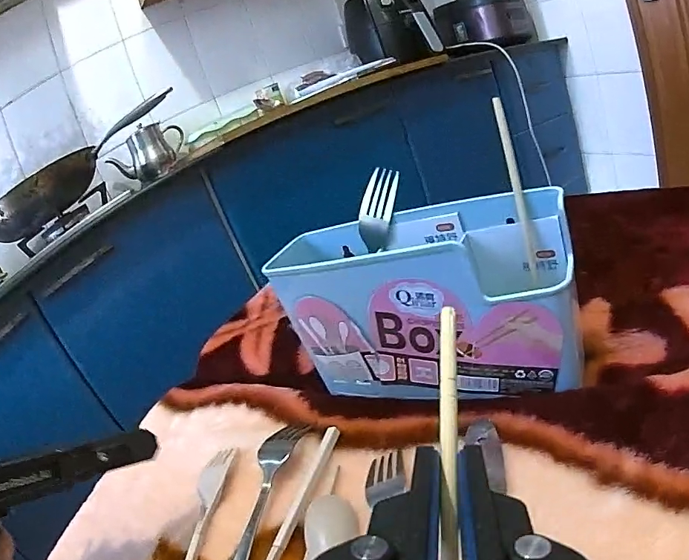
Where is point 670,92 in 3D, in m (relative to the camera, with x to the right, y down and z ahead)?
(0.900, -0.598, 1.001)

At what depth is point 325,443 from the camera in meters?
0.272

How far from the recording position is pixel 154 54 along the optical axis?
114.1 centimetres

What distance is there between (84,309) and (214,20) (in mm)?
973

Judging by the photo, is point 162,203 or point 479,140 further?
point 479,140

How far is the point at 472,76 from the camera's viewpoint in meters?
1.112

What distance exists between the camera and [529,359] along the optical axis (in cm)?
23.8

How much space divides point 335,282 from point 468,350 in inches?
3.42

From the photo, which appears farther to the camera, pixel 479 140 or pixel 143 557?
pixel 479 140

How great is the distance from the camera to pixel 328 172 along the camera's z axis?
0.940 m

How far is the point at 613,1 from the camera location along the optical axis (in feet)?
3.483

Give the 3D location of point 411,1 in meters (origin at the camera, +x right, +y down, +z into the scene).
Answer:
(0.149, -0.836, 1.167)

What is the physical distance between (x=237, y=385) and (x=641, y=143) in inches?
58.23

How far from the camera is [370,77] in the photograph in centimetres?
90.6

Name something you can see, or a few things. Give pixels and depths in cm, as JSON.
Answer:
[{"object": "wooden chopstick", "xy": [446, 394], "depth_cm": 13.2}, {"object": "fork", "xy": [376, 212], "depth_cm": 30.5}, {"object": "blue utensil box", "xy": [426, 318], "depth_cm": 25.2}]

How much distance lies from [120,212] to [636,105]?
146.8 cm

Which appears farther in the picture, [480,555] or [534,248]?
[534,248]

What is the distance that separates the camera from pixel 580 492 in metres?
0.174
